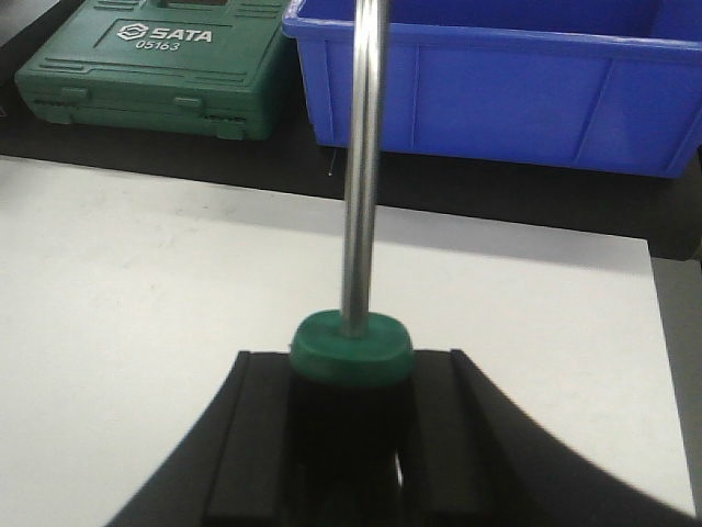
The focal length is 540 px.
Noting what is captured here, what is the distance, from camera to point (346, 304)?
0.365 ft

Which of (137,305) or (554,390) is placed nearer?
(554,390)

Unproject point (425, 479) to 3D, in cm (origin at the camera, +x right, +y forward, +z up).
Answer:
(1.1, 7.7, -3.3)

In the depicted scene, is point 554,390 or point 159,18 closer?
point 554,390

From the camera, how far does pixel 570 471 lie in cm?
7.3

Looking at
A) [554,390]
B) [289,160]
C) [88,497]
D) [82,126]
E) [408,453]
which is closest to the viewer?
[408,453]

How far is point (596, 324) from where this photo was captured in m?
0.57

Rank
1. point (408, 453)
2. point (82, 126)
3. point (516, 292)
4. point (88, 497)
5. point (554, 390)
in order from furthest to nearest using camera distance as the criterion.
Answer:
1. point (82, 126)
2. point (516, 292)
3. point (554, 390)
4. point (88, 497)
5. point (408, 453)

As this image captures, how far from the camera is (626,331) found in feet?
1.87

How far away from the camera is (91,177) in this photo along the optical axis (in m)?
0.77

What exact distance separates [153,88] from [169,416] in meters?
0.42

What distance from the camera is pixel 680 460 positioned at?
18.96 inches

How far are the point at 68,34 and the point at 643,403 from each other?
0.87 m

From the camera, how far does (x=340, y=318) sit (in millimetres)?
114

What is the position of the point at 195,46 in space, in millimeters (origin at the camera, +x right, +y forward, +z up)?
(-214, 764, 276)

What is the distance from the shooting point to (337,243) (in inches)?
26.11

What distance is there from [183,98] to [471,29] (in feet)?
1.21

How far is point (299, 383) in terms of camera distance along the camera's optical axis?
0.340ft

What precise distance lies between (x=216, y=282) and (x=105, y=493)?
0.782 ft

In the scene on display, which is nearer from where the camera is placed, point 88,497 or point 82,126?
point 88,497

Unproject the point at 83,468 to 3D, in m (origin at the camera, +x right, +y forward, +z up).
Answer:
(-0.239, 0.496, -0.201)

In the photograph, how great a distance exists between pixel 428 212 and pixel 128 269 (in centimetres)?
37.1

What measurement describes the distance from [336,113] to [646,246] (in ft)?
1.31
